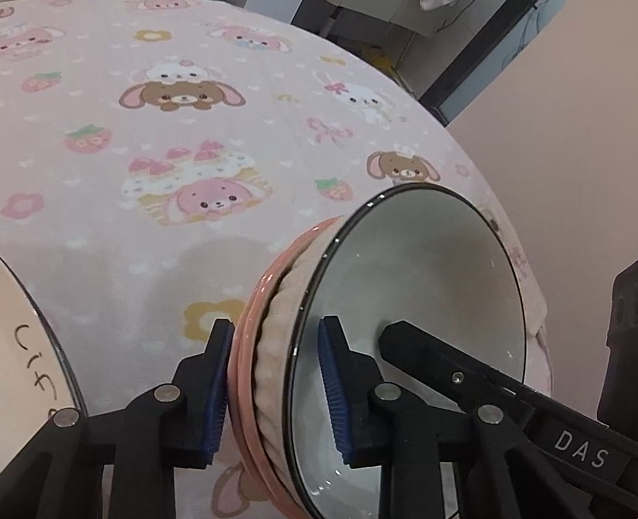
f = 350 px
**Depth estimate for the tablecloth near (120, 218), please.
1: 170 millimeters
2: 350 millimeters**
1: 170 millimeters

**hey which is further back, the surface at (449, 51) or the surface at (268, 103)
1: the surface at (449, 51)
2: the surface at (268, 103)**
1: the surface at (449, 51)

**Depth-wise, the surface at (418, 280) or the surface at (496, 372): which comes first?
1: the surface at (496, 372)
2: the surface at (418, 280)**
1: the surface at (496, 372)

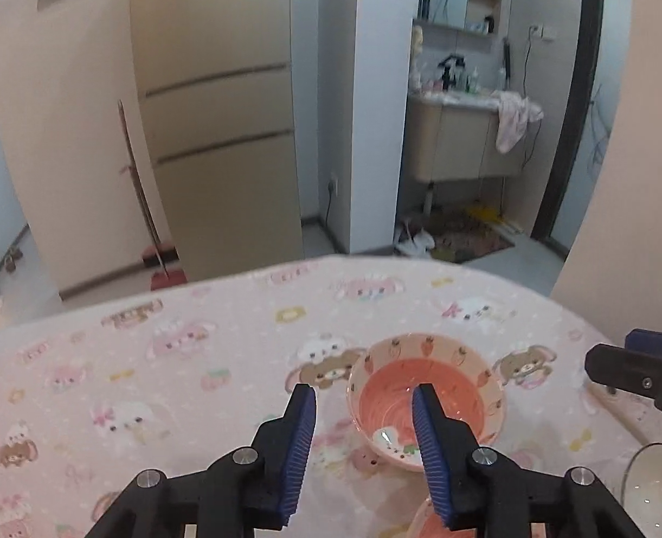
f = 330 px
**Depth estimate for the surface at (376, 103), please.
1: 2212 millimeters
2: 668 millimeters
3: 1216 millimeters
4: 367 millimeters**
3: 1216 millimeters

**Depth-wise, the surface at (524, 431) or the surface at (154, 256): which comes first?
1: the surface at (154, 256)
2: the surface at (524, 431)**
2: the surface at (524, 431)

